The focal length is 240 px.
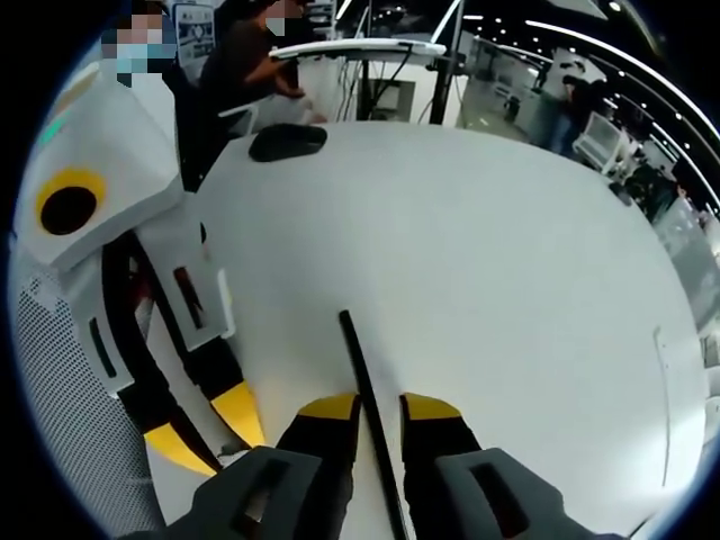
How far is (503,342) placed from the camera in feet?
0.47

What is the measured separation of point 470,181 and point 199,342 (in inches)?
11.41

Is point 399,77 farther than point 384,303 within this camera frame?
Yes

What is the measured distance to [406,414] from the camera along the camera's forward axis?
0.08 metres

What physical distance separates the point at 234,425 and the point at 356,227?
163mm

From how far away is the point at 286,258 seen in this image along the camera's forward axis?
6.73 inches

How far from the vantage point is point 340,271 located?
0.17 metres

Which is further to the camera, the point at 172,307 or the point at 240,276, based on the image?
the point at 240,276

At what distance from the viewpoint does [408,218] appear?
201 millimetres

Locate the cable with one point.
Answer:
[358, 360]

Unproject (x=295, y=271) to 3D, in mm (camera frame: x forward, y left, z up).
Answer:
(165, 55, 6)

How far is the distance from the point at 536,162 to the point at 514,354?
388 mm

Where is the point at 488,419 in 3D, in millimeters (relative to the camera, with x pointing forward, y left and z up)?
(115, -72, -86)

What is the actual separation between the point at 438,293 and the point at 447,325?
0.03m

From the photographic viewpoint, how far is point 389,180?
231 mm

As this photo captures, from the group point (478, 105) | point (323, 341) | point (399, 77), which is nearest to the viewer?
point (323, 341)

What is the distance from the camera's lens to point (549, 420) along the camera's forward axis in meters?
0.11

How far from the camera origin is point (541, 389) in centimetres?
12.4
